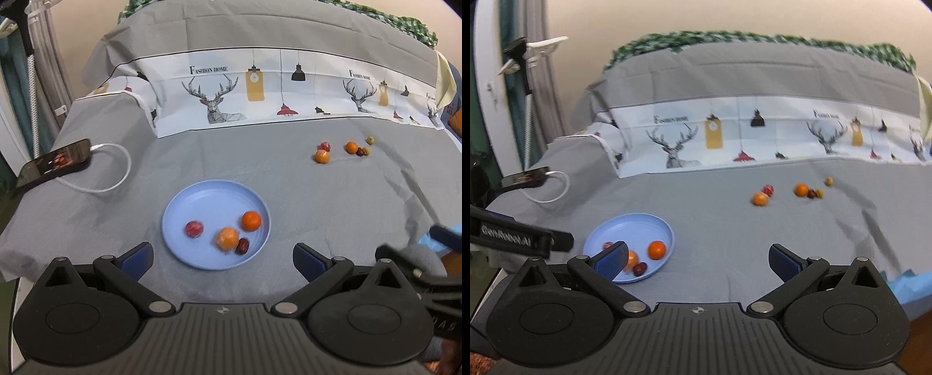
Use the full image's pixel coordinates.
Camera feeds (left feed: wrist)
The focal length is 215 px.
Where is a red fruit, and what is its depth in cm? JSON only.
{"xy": [194, 229], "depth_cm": 38.1}
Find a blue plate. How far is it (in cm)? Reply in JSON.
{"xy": [185, 207], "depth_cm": 42.9}
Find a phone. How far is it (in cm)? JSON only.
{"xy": [55, 164], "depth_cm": 28.1}
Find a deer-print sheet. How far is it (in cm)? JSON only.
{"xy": [260, 92], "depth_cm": 69.9}
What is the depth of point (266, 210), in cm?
40.3
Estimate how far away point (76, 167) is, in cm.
28.9
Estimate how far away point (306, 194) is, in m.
0.464
